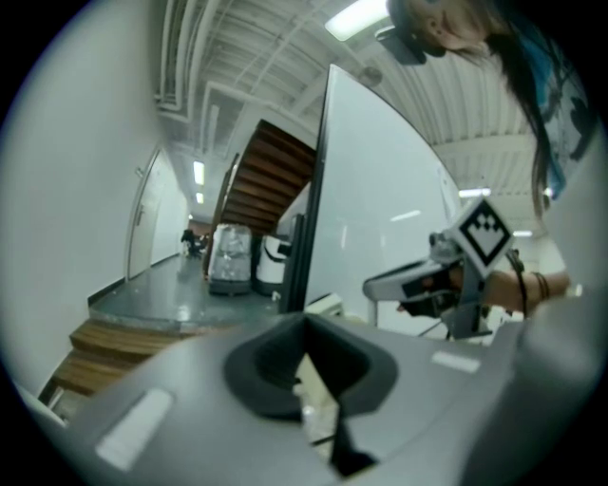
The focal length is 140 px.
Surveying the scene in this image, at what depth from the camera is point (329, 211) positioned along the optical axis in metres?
0.26

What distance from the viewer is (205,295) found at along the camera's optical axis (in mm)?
1751

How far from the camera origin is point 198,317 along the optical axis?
1.20 meters

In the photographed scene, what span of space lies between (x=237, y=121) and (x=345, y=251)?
238.2cm

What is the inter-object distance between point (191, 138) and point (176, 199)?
179.5 cm

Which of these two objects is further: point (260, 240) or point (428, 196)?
point (260, 240)

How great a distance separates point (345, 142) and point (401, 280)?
310mm

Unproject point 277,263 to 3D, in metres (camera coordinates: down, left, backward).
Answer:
(0.346, 0.462, -2.360)

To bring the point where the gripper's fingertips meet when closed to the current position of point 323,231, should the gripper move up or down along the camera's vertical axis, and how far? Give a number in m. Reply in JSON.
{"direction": "up", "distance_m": 0.074}

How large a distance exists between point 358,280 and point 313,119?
7.159 feet

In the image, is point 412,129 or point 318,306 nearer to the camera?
point 318,306

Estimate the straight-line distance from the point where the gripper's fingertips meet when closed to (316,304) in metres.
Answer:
0.10

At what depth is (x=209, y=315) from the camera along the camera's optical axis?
4.314 feet

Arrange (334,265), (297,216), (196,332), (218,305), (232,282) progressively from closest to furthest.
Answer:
(297,216) < (334,265) < (196,332) < (218,305) < (232,282)

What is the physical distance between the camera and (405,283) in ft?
0.51

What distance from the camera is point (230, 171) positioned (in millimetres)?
2524

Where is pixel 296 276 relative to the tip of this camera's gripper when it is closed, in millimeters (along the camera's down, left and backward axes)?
(0, 22, -112)

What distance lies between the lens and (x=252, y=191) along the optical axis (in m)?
2.55

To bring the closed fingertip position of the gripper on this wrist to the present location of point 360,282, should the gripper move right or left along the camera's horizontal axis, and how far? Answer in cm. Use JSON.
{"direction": "right", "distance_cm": 10.7}

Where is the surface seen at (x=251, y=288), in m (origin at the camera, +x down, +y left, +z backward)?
(0.792, 0.946, -2.353)

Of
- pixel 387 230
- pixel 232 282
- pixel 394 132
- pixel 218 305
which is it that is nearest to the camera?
pixel 387 230

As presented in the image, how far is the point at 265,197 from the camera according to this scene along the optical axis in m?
2.73

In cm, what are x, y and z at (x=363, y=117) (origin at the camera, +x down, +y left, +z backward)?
(-37.1, -17.0, -32.5)

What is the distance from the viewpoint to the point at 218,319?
51.28 inches

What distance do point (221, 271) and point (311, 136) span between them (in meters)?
2.42

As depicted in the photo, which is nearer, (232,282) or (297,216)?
(297,216)

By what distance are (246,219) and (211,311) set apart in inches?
86.46
